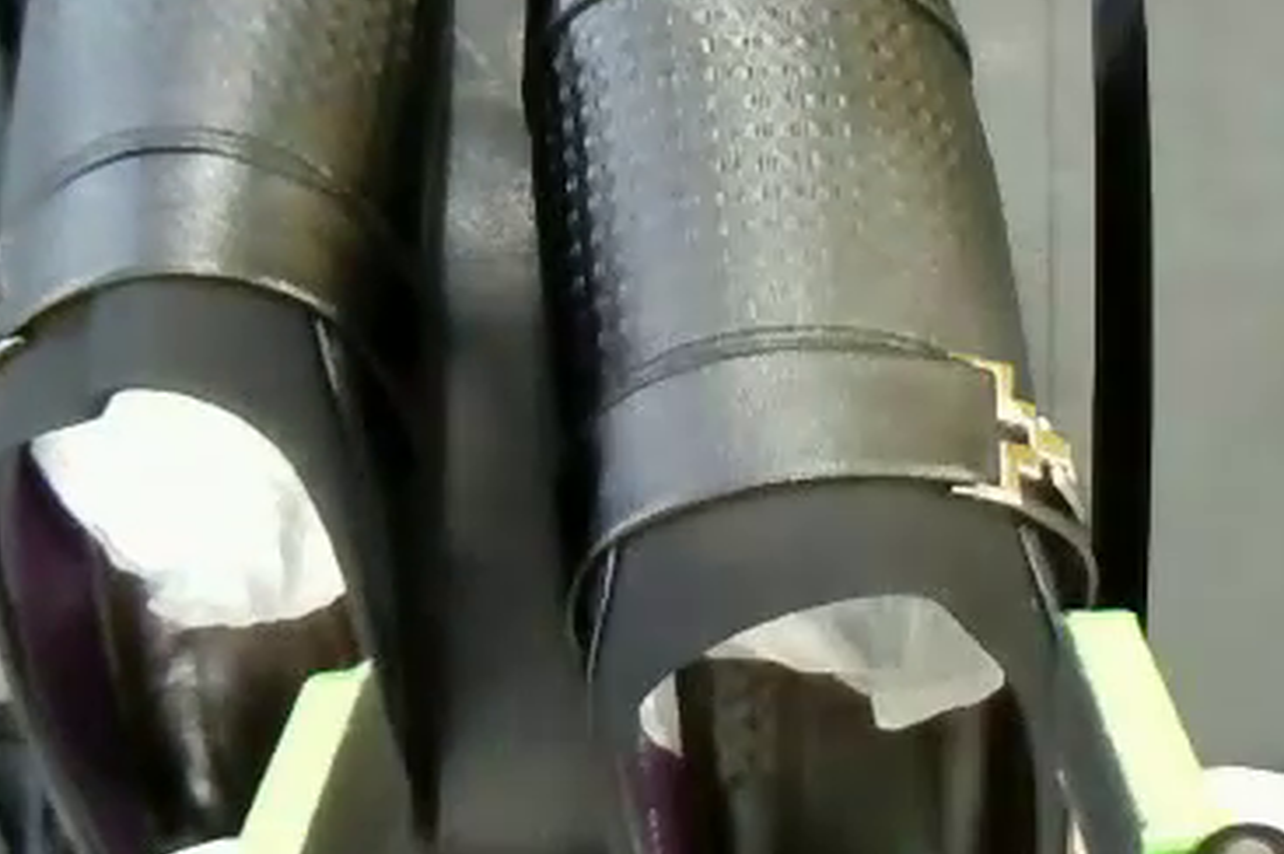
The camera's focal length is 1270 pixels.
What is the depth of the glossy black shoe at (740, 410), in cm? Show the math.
Real size ≈ 6.9 cm
Opposite edges: (568, 427), (1017, 385)
Size in pixels = √((1017 − 568)² + (427 − 385)²) = 451 px
Depth = focal length × real size / size in pixels = 1270 × 6.9 / 451 = 19.4 cm
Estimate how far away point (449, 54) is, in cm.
24.2
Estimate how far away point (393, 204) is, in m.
0.206
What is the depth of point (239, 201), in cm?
17.6
